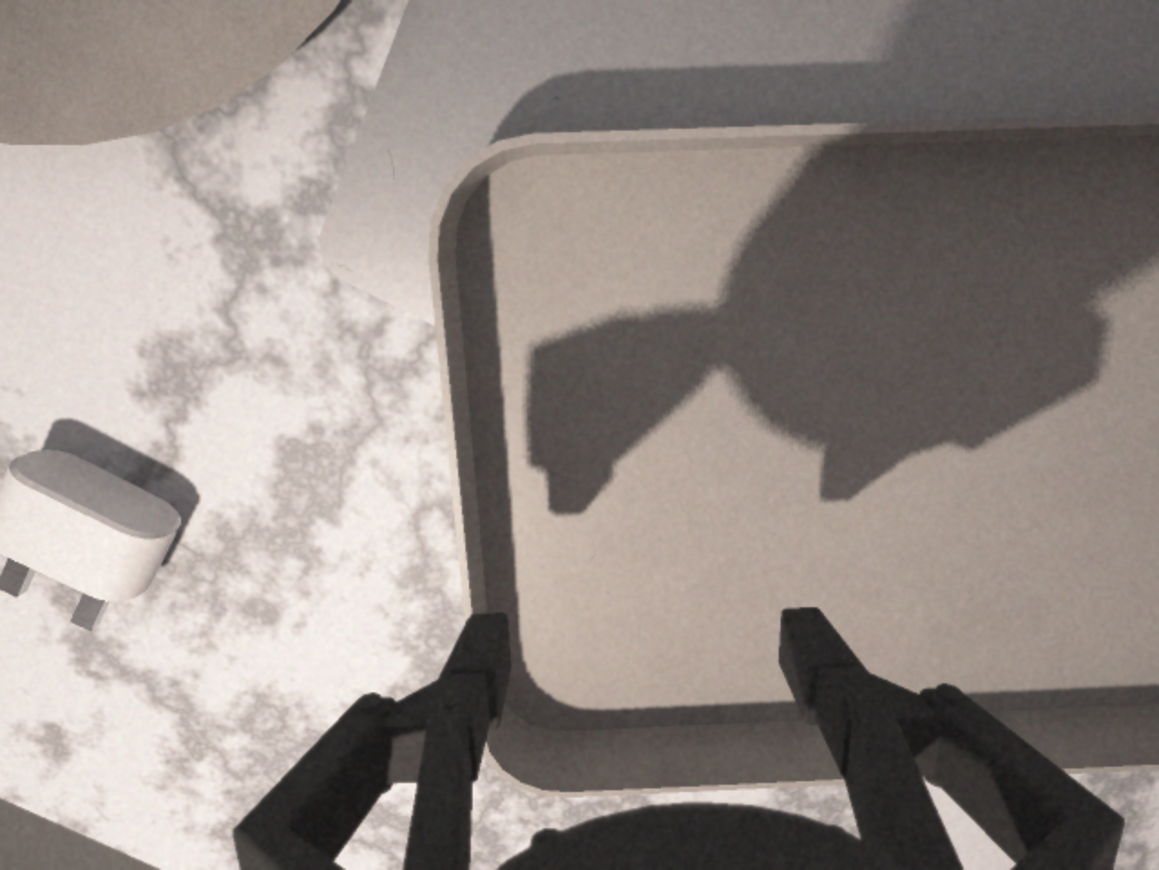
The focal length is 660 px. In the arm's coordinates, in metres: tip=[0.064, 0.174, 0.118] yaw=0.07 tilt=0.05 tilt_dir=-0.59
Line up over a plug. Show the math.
Plug: pixel (78, 531)
Spot straight below the gripper: (627, 548)
Gap right in the picture ≈ -0.151 m
Gap up in the picture ≈ 0.021 m
Picture right, in the arm's axes = (cos(yaw), sin(yaw)) = (cos(0.07), sin(0.07)) = (0.998, 0.070)
Picture up, in the arm's axes = (-sin(yaw), cos(yaw)) = (-0.070, 0.998)
Move = gap right × picture right + gap up × picture up = -0.151 × (0.998, 0.070) + 0.021 × (-0.070, 0.998) = (-0.152, 0.010) m
Goal = tip + move = (0.064, 0.174) + (-0.152, 0.010) = (-0.088, 0.184) m
Length of the move = √((-0.152)² + 0.010²) = 0.152 m
Lined up to begin with (within 0.02 m)? 0.152 ≥ 0.02, so no
